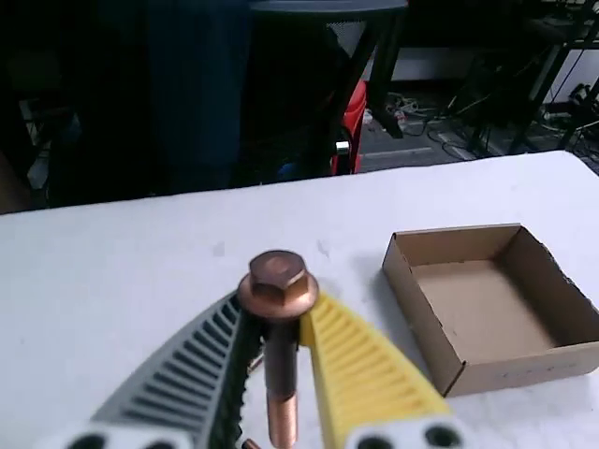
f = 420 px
How far does the camera sit from the bolt at [271, 374]?
(A) 78 mm
(B) 47 mm
(C) 131 mm
(D) 219 mm
(C) 131 mm
Am I right that the point at [310, 405] is closer to the camera than the point at [491, 329], or not?
(A) Yes
(B) No
(A) Yes
what is distance of the point at [395, 330] to the camera
(A) 352 mm
(B) 833 mm
(C) 542 mm
(A) 352 mm
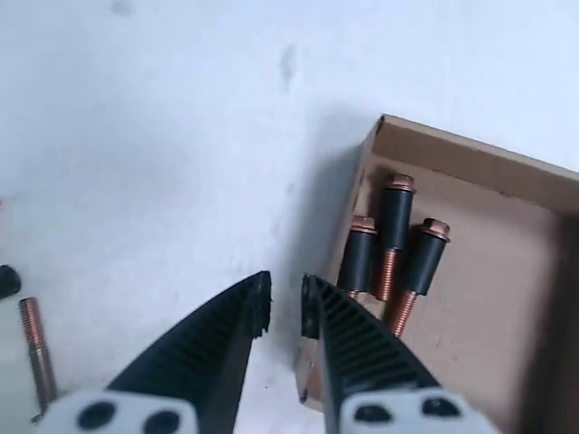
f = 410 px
How far does the camera sit from the point at [415, 162]?
(A) 50 mm
(B) 232 mm
(C) 108 mm
(B) 232 mm
what is distance of the loose bolt at [33, 348] to the camera
(A) 738 mm
(B) 1338 mm
(C) 406 mm
(D) 224 mm
(D) 224 mm
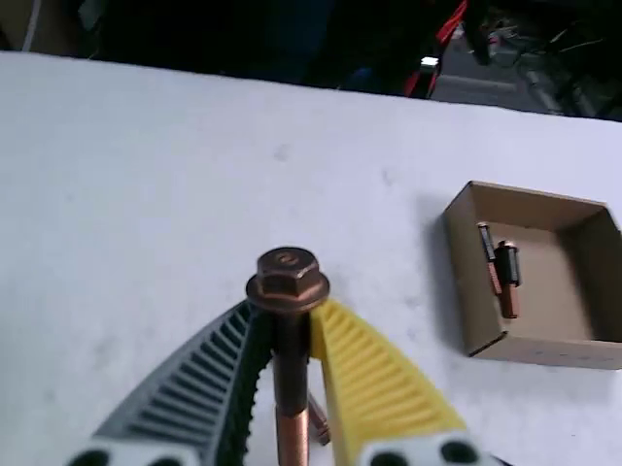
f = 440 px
How far does the camera sit from the point at [562, 130]?
(A) 521 mm
(B) 1052 mm
(A) 521 mm
what is distance of the bolt at [287, 276] to the camera
(A) 165 mm
(B) 74 mm
(C) 245 mm
(D) 111 mm
(D) 111 mm
